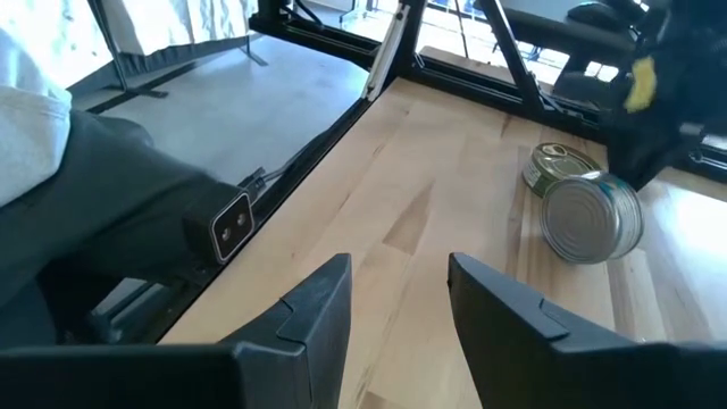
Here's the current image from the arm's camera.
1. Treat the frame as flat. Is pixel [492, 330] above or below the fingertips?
Below
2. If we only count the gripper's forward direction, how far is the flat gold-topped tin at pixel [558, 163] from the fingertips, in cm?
32.7 cm
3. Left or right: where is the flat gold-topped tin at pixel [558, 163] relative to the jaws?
Right
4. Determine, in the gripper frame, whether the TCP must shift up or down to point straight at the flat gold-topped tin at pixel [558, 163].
Down
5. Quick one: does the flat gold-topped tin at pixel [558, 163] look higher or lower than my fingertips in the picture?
Higher
